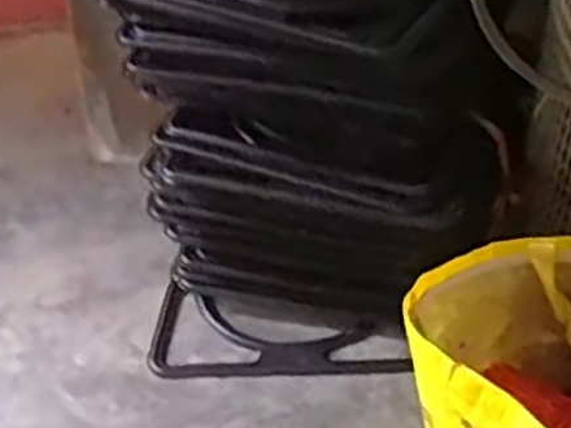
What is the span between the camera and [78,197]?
1311mm

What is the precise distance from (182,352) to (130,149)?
349 mm

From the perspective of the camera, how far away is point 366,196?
3.026 ft

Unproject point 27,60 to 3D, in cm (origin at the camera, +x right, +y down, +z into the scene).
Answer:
(-36.4, -22.4, 151.9)

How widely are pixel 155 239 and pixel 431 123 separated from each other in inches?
17.79

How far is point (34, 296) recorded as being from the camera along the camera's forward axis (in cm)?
119.3

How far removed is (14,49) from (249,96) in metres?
0.713

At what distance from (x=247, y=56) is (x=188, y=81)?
75mm

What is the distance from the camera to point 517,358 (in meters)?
0.894

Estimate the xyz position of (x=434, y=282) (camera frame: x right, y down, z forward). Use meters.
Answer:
(0.125, 0.057, 0.785)

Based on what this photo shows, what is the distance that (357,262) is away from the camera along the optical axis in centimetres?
100.2

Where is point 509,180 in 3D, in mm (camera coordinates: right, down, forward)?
(241, -37, 998)

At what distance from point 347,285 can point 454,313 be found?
0.231 m

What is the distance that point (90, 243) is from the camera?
1.242 meters

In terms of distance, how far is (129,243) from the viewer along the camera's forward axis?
1.227m

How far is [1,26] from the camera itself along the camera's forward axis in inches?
61.06

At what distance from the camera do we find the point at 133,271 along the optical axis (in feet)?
3.889
